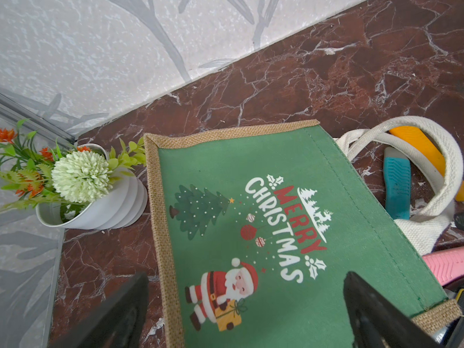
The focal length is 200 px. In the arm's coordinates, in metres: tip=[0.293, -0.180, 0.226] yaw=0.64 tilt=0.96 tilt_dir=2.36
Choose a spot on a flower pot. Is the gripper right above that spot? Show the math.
Flower pot: at (116, 210)
Where the gripper would land: (264, 281)
Gap right in the picture ≈ -0.251 m
Gap up in the picture ≈ 0.095 m
Picture right, in the arm's axes = (cos(yaw), sin(yaw)) = (cos(0.64), sin(0.64)) = (0.802, 0.597)
Picture up, in the arm's axes = (-sin(yaw), cos(yaw)) = (-0.597, 0.802)
Move = gap right · picture right + gap up · picture up = -0.251 · (0.802, 0.597) + 0.095 · (-0.597, 0.802) = (-0.258, -0.074) m
Target = tip + move = (0.293, -0.180) + (-0.258, -0.074) = (0.035, -0.254) m
Length of the move = √((-0.258)² + (-0.074)²) = 0.268 m
Lined up (within 0.02 m)? 0.268 ≥ 0.02, so no
